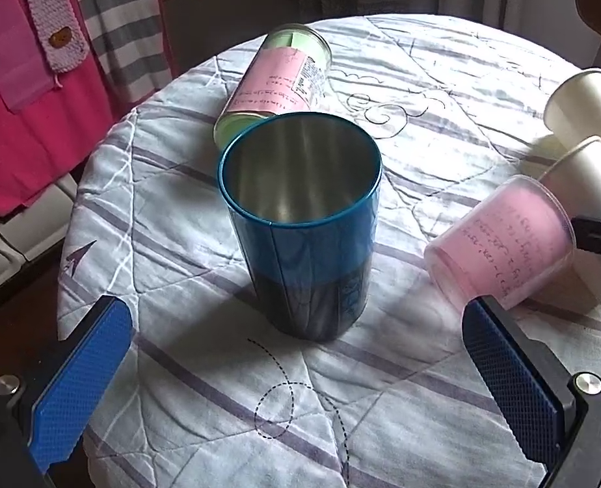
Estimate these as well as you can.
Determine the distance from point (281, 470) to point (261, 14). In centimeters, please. 142.0
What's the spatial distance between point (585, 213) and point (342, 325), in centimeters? 14.5
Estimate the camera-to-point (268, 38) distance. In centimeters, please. 31.1
